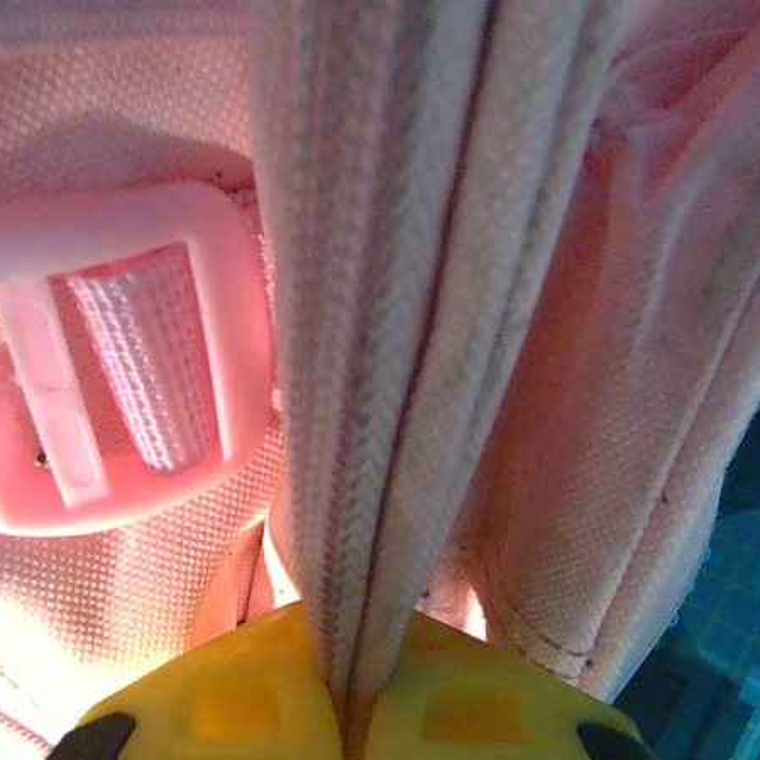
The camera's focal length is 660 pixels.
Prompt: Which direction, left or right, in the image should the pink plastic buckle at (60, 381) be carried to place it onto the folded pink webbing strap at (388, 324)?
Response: Right

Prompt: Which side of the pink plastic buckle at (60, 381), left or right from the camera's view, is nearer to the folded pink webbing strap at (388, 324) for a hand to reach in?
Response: Right

